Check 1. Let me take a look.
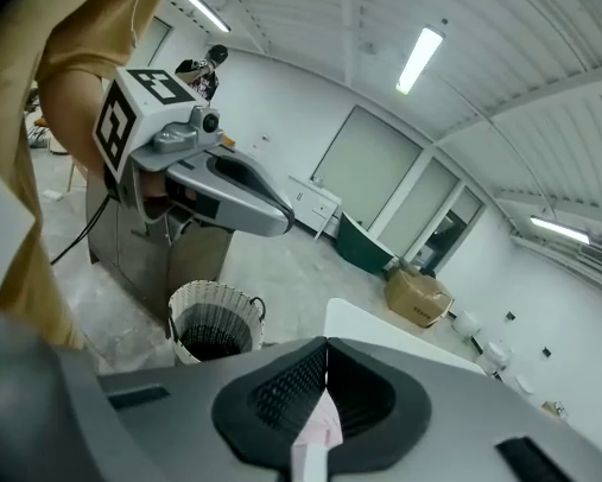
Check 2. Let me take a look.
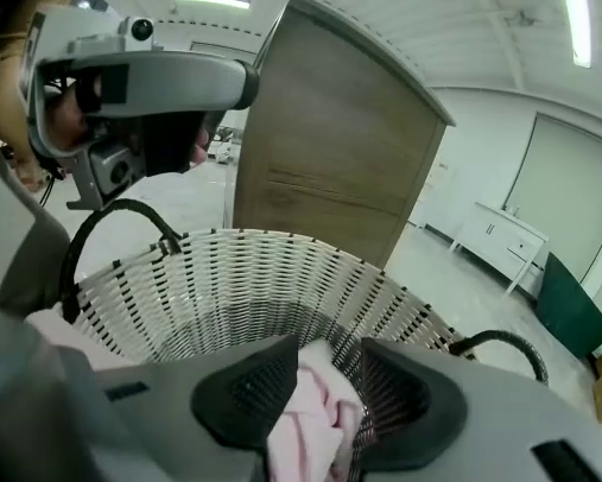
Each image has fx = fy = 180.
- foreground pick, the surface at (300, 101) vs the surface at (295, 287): The surface at (300, 101)
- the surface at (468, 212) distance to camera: 2.1 m
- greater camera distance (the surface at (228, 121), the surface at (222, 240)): The surface at (228, 121)
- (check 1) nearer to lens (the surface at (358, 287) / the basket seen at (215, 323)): The basket seen at (215, 323)
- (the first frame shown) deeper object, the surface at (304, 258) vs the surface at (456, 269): The surface at (456, 269)
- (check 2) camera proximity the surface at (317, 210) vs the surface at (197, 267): The surface at (197, 267)
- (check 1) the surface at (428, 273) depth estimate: 2.7 m
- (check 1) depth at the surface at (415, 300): 2.1 m
